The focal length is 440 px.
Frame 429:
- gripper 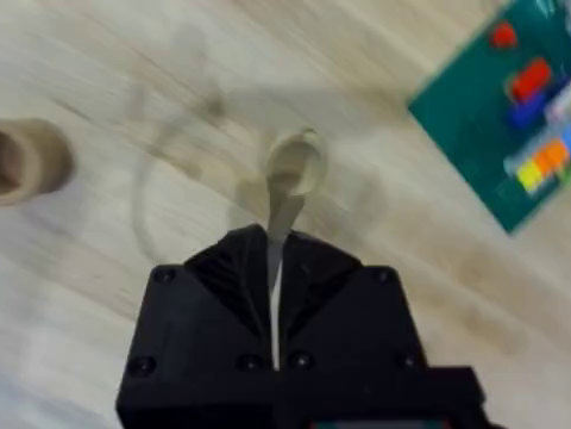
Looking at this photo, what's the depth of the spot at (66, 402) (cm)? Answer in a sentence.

The depth is 38.7 cm.

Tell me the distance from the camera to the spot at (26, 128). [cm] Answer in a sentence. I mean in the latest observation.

The depth is 30.0 cm.

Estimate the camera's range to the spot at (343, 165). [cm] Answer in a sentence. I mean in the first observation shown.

It's roughly 38.5 cm from the lens.

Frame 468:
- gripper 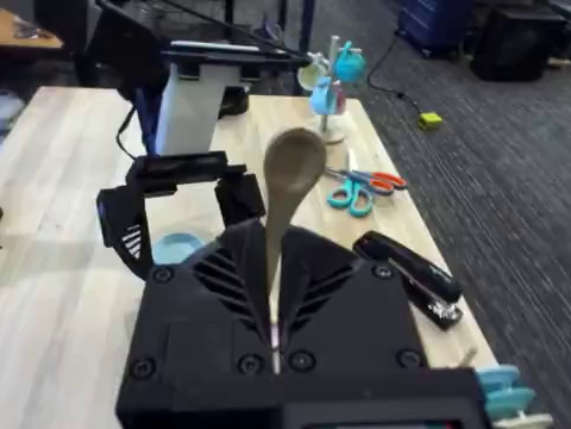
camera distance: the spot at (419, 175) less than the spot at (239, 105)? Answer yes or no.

No

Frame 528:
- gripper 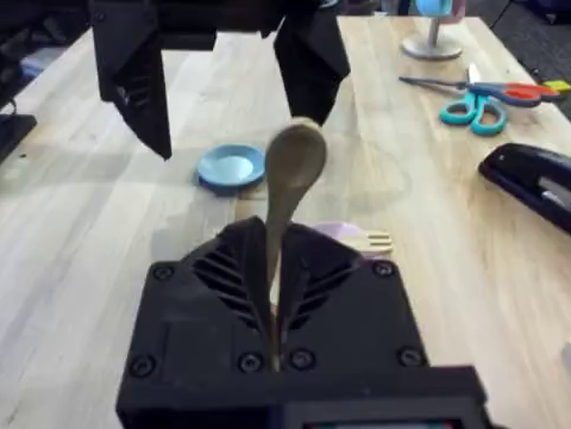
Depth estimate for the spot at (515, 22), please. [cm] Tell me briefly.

Somewhere near 328.8 cm.

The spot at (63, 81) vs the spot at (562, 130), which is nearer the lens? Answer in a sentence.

The spot at (562, 130) is nearer the lens.

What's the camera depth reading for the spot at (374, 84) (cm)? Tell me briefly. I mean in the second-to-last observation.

Roughly 325.3 cm from the viewpoint.

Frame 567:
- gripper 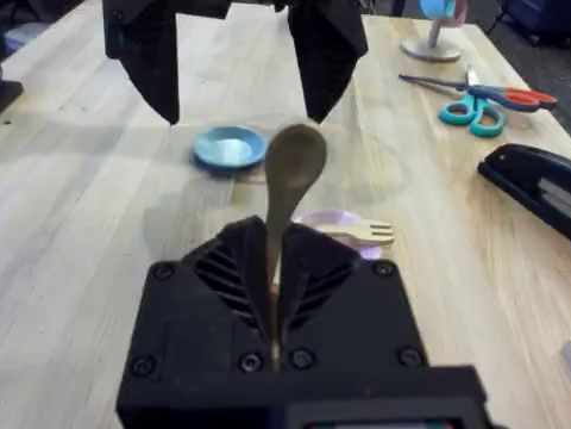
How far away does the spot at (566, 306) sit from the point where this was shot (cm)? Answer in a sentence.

The camera is 35.2 cm from the spot at (566, 306).

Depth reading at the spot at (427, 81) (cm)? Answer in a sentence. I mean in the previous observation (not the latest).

It's about 63.9 cm away.

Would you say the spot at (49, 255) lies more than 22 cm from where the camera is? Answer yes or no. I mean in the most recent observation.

Yes

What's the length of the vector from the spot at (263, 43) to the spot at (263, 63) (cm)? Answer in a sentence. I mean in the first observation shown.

I get 1.6 cm.

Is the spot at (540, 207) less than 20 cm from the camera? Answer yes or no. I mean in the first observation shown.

No

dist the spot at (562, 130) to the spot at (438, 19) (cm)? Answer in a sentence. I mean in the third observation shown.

It comes to 27.2 cm.

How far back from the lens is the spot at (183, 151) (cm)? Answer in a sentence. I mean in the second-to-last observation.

It's about 51.8 cm away.

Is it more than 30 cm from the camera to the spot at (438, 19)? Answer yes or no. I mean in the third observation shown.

Yes

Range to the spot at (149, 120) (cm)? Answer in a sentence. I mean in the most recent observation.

Its depth is about 51.0 cm.

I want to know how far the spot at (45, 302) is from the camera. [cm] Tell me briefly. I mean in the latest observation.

Maybe 31.2 cm.

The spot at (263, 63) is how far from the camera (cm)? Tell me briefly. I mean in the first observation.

35.3 cm from the camera.

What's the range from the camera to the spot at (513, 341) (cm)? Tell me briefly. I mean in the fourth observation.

32.3 cm.

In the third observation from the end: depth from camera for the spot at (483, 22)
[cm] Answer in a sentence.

I'd say 391.0 cm.

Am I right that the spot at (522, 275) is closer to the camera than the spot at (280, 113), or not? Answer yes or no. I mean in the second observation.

No

